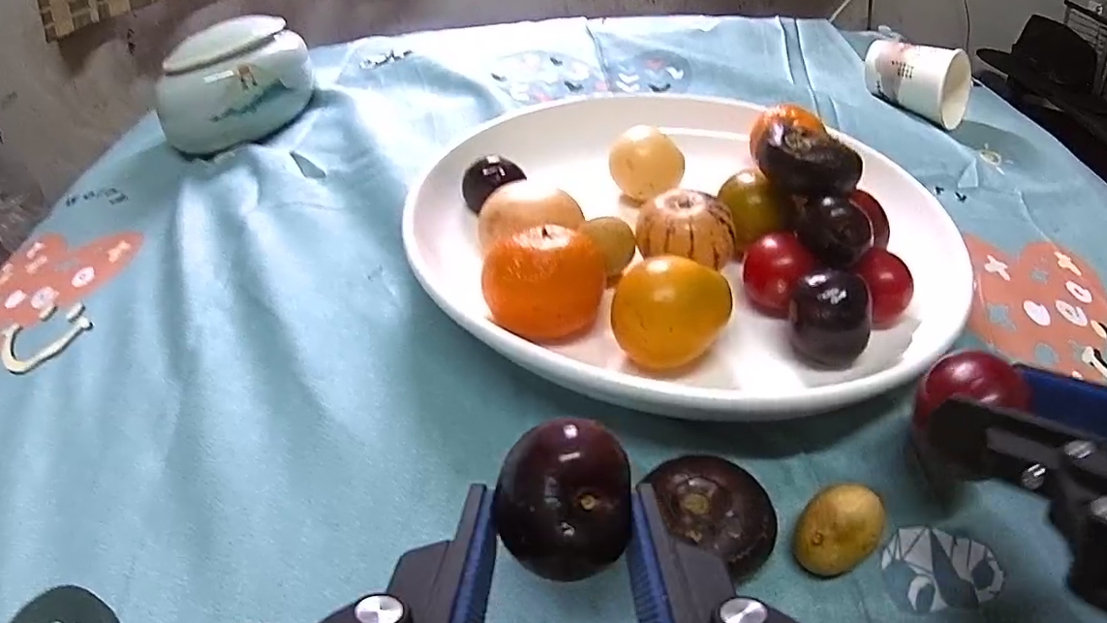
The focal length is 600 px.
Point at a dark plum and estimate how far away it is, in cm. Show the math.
Location: (566, 483)
Endpoints: (562, 419), (562, 580)
Apparent size = 580 − 419 = 161 px
Real size ≈ 3.2 cm
Depth = focal length × real size ÷ apparent size = 600 × 3.2 ÷ 161 = 11.9 cm
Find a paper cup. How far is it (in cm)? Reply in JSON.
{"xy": [926, 80], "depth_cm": 38.1}
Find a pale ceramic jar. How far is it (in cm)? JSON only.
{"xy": [243, 77], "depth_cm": 36.3}
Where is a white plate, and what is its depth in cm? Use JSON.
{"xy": [570, 134], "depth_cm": 33.1}
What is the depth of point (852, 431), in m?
0.193
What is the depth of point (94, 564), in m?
0.155
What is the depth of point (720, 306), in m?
0.197
